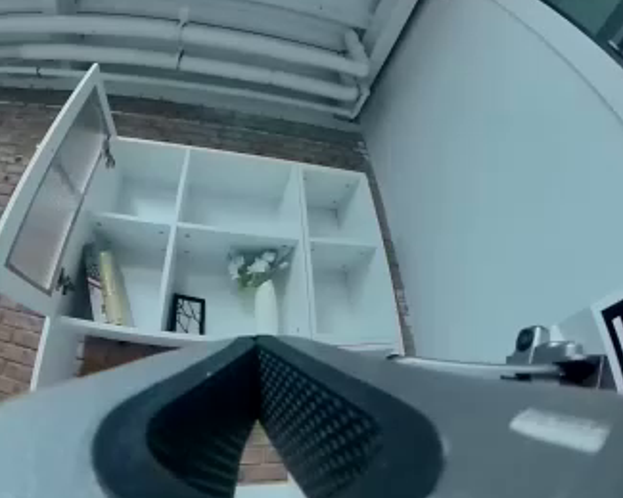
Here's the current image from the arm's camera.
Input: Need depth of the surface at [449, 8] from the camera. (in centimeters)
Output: The depth is 103.6 cm.
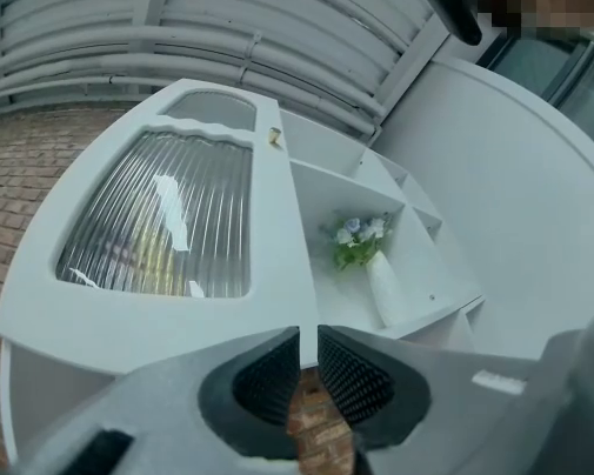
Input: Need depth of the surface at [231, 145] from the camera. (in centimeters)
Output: The depth is 25.5 cm.
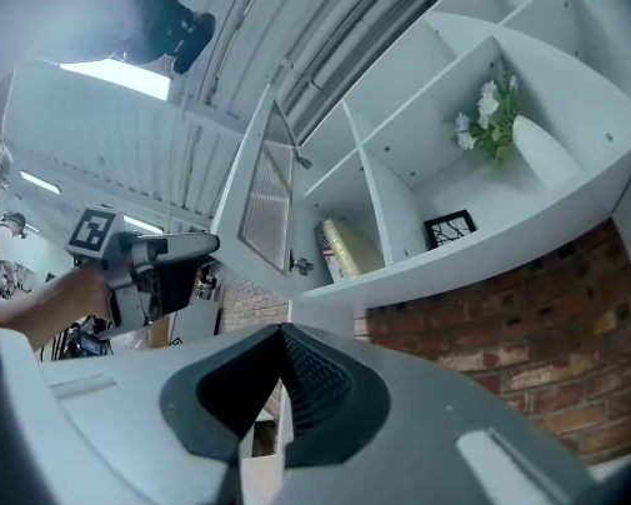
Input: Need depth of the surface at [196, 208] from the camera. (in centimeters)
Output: The depth is 253.7 cm.
